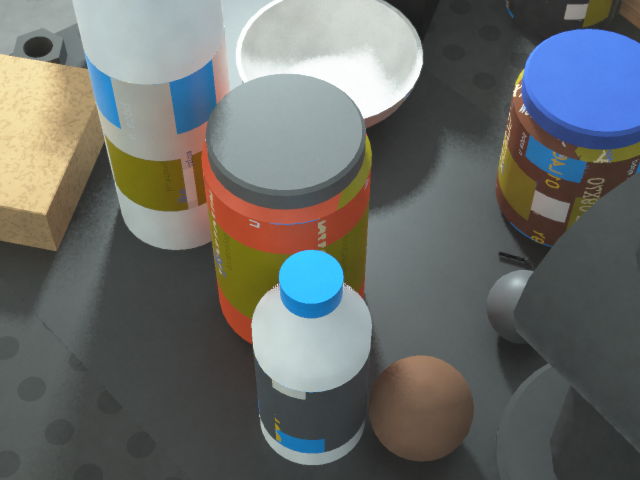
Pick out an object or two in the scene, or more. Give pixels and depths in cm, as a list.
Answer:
- ball (421, 408): 60.5 cm
- jar (569, 131): 64.3 cm

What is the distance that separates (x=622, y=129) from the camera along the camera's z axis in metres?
0.639

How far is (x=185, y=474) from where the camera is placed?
0.642m

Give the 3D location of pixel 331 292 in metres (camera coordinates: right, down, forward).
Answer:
(0.005, 0.024, 0.540)

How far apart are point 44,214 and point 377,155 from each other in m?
0.219

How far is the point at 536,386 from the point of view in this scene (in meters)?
0.634

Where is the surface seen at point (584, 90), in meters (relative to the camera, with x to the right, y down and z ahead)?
(0.148, -0.084, 0.656)

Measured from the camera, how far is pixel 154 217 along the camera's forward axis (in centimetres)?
70.3

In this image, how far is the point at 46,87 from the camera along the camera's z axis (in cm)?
75.5

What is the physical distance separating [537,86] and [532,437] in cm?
19.5

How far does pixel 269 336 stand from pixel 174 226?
166mm

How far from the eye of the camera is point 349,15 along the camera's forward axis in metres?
0.814

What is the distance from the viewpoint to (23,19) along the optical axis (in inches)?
73.13

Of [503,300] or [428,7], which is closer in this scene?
[503,300]

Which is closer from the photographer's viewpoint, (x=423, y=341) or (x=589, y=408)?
(x=589, y=408)

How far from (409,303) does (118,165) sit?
191 millimetres

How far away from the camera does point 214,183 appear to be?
23.06 inches

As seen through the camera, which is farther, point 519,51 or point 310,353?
point 519,51
